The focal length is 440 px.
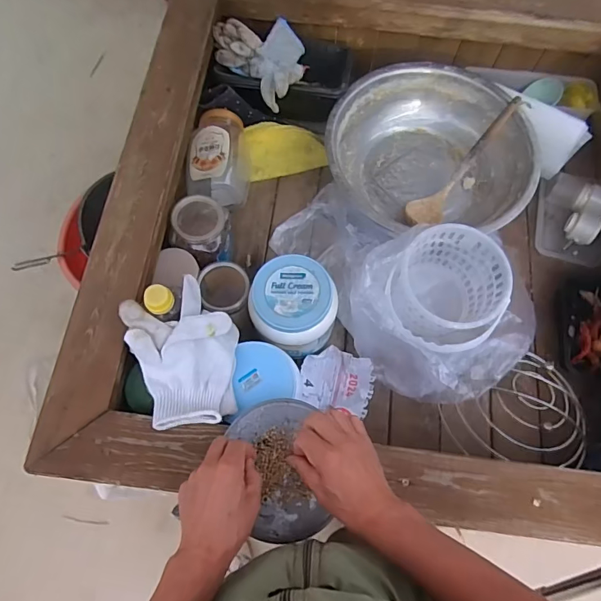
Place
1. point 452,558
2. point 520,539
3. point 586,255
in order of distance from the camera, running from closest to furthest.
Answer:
point 452,558 → point 586,255 → point 520,539

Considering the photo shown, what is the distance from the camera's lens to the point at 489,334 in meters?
0.67

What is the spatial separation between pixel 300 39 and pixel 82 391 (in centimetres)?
76.2

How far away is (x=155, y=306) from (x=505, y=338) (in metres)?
0.52

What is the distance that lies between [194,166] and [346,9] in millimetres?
409

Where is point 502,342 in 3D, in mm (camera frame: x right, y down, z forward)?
(311, 65, 672)

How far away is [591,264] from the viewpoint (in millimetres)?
815

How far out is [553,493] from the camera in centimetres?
51.9

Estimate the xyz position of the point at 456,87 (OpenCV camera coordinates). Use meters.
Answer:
(0.312, -0.426, 0.872)

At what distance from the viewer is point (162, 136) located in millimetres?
678

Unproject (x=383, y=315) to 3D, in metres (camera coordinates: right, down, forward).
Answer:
(0.123, 0.023, 0.647)

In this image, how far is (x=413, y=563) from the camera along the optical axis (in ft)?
1.25

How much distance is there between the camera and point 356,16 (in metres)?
0.81

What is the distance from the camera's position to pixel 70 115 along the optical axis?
1.60 metres

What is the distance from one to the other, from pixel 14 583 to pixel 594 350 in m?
1.48

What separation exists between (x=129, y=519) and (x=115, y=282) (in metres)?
0.89

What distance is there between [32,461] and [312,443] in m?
0.34

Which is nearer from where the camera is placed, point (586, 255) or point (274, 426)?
point (274, 426)

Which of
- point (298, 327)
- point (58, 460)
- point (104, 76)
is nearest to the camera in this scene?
point (58, 460)

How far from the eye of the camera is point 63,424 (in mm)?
535

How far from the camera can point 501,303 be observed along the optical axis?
0.66 meters

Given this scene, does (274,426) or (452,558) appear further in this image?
(274,426)
